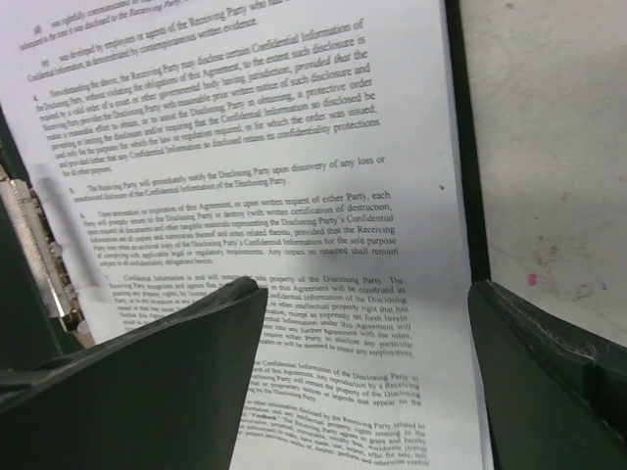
**What is the depth gap between the gripper fingertips and the printed page at pixel (283, 167), along the approach direction only, in mm? Answer in JSON.**
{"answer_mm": 53}

**Does the printed page at pixel (283, 167) lie left or right of the jaws? Answer in JSON.**
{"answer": "left"}

